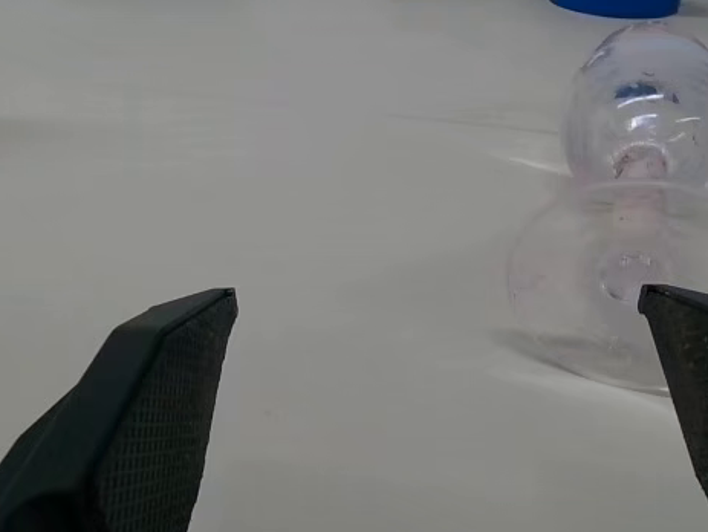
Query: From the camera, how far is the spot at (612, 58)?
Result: 23.2 cm
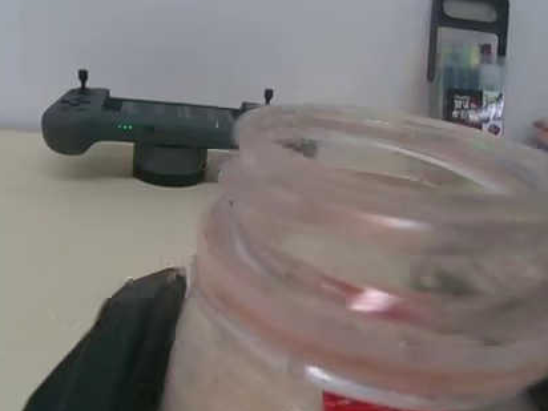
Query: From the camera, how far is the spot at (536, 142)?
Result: 61.9 cm
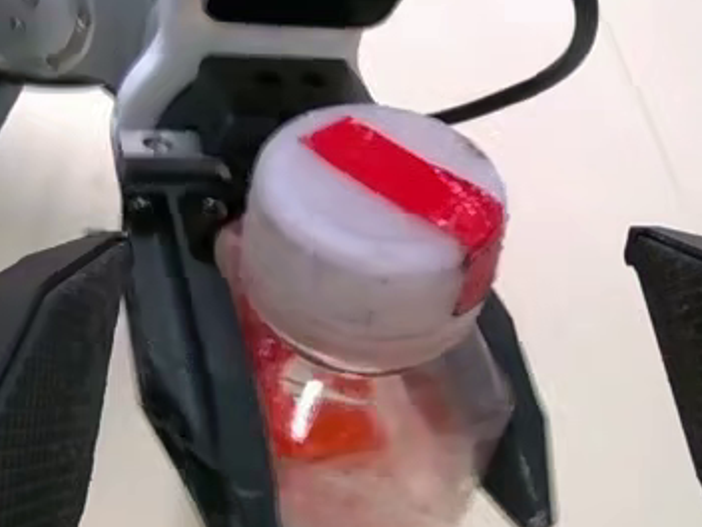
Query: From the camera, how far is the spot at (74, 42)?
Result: 24.2 cm
